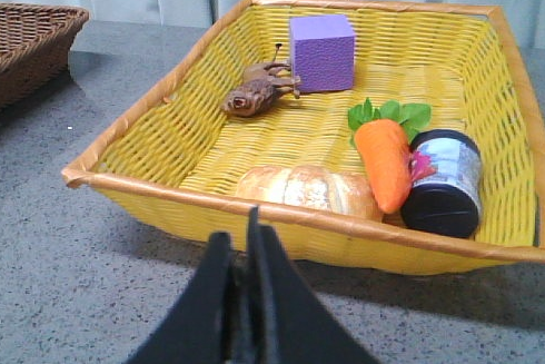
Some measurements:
the purple cube width, estimated (inches):
2.5
the toy carrot camera range (inches):
16.0
larger camera distance the brown toy animal or the yellow basket:
brown toy animal
